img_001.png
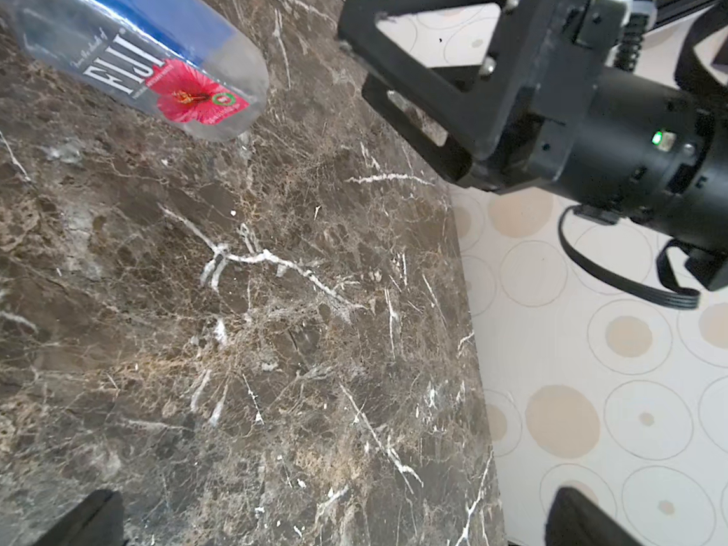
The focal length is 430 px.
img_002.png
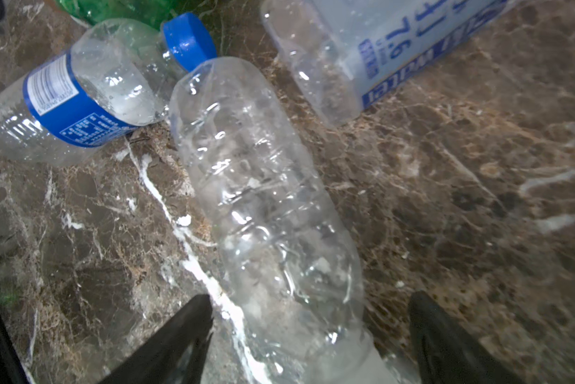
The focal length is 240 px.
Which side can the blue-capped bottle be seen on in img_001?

left

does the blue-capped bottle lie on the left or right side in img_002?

left

